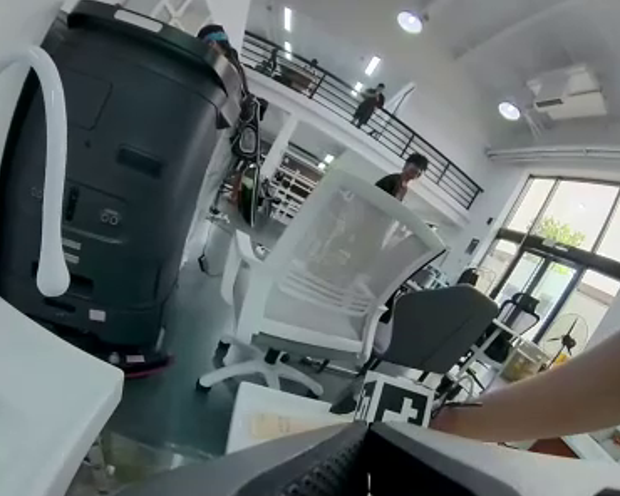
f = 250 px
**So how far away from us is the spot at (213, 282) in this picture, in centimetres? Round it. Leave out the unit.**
171

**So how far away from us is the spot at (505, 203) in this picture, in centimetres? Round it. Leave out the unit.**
475

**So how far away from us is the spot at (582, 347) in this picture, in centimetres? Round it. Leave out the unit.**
220

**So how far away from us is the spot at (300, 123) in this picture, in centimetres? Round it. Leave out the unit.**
534

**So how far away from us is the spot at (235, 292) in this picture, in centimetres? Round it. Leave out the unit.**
80

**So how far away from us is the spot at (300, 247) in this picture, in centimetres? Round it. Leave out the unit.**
68

